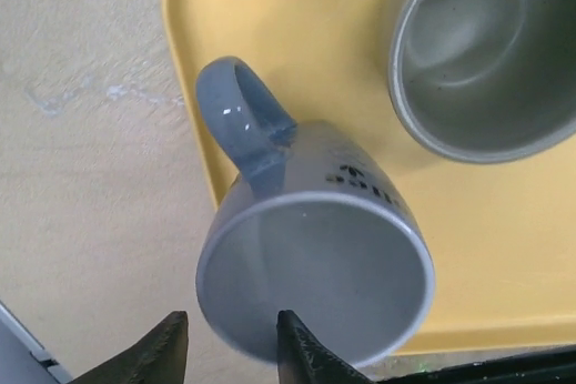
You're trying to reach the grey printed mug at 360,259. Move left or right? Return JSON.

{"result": "right"}

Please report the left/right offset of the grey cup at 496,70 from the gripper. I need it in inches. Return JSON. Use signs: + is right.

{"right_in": 3.8}

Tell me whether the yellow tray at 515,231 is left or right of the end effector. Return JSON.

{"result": "right"}

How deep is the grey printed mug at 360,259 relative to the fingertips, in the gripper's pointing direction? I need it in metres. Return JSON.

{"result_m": 0.007}

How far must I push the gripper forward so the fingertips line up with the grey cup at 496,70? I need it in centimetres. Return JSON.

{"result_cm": 7.2}

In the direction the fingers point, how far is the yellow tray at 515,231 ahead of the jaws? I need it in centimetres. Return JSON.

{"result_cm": 6.4}

